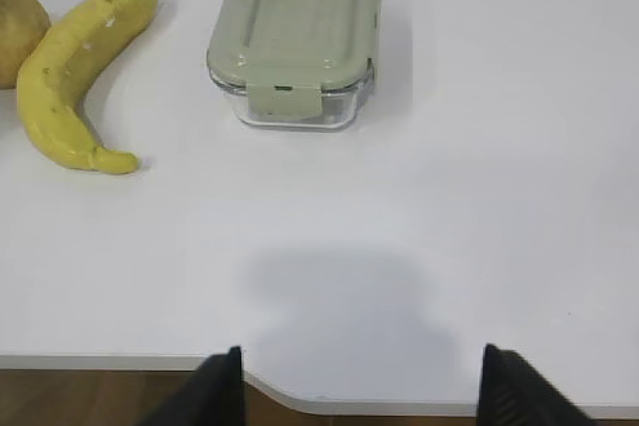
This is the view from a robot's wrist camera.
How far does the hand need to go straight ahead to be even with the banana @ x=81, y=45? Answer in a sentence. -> The fingertips would draw even with the banana @ x=81, y=45 after a forward move of 36.7 cm.
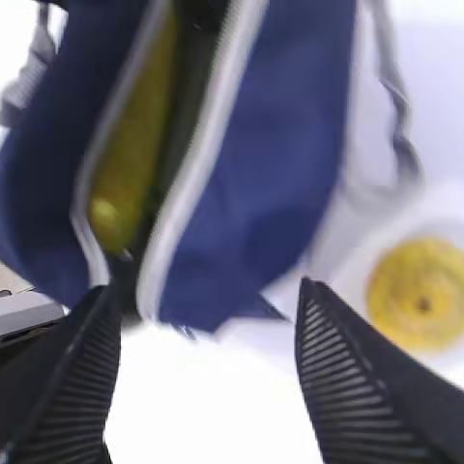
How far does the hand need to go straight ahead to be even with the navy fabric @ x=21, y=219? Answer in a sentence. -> The fingertips would draw even with the navy fabric @ x=21, y=219 after a forward move of 11.4 cm.
